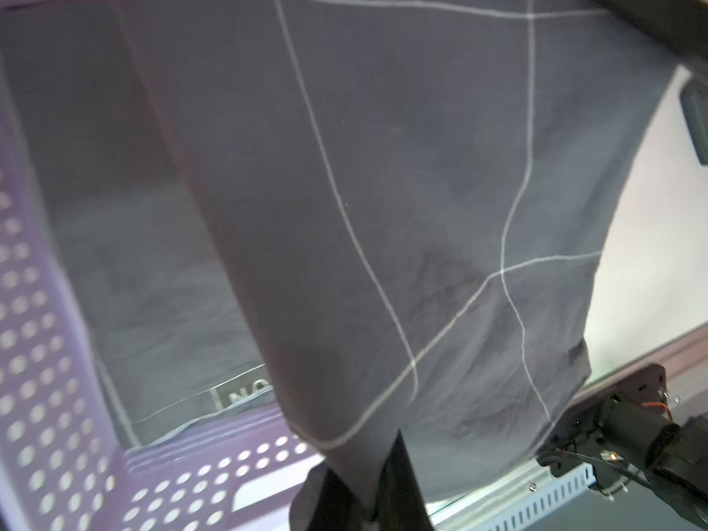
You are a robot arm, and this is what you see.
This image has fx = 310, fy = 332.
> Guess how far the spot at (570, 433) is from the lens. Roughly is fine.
~36 centimetres.
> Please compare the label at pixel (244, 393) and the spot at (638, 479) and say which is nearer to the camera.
The label at pixel (244, 393).
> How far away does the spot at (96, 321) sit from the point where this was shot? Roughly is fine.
~23 centimetres.
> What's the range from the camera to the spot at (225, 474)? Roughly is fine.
~26 centimetres.
